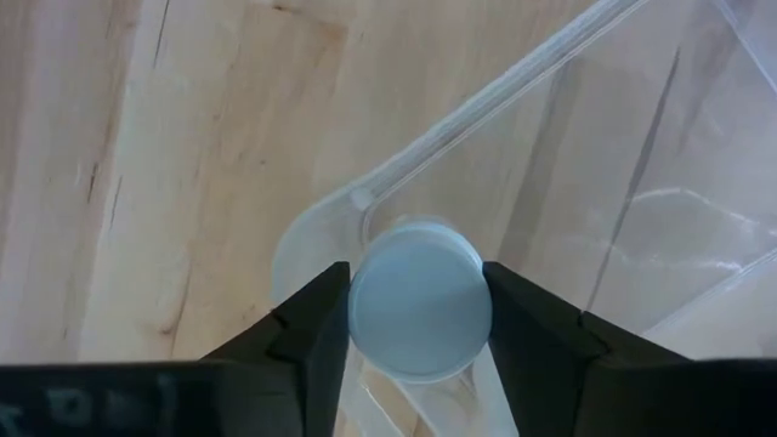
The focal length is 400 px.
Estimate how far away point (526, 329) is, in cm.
7.9
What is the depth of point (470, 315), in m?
0.09
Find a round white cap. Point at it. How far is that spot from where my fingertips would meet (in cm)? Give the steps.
Where the fingertips would meet: pixel (425, 286), depth ≈ 10.9 cm
Round white cap: pixel (419, 301), depth ≈ 9.4 cm
Forward = object depth - fingertip depth = 9.4 - 10.9 = -1.5 cm
Right of the fingertips ≈ -0.3 cm
Down from the fingertips ≈ 0.1 cm
Straight-line distance = √(forward² + right² + down²) = √((-1.5)² + (-0.3)² + 0.1²) = 1.5 cm
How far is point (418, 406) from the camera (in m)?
0.18
